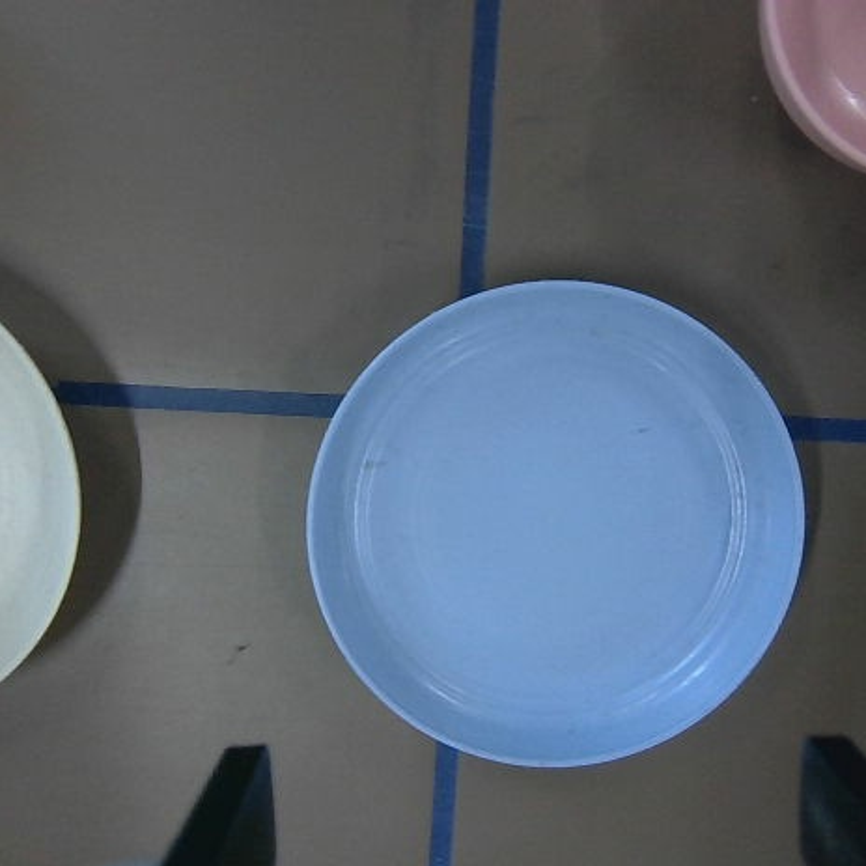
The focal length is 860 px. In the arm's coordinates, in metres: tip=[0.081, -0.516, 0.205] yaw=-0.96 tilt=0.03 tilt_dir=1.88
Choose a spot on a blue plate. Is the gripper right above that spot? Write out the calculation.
Blue plate: at (557, 521)
Going straight down, the gripper lands at: (510, 544)
Gap right in the picture ≈ 0.020 m
Gap up in the picture ≈ 0.009 m
Picture right, in the arm's axes = (cos(yaw), sin(yaw)) = (cos(-0.96), sin(-0.96)) = (0.574, -0.819)
Picture up, in the arm's axes = (-sin(yaw), cos(yaw)) = (0.819, 0.574)
Move = gap right × picture right + gap up × picture up = 0.020 × (0.574, -0.819) + 0.009 × (0.819, 0.574) = (0.019, -0.011) m
New position = tip + move = (0.081, -0.516) + (0.019, -0.011) = (0.100, -0.527) m
Length of the move = √(0.019² + (-0.011)²) = 0.022 m
Lined up (within 0.02 m)? 0.022 ≥ 0.02, so no
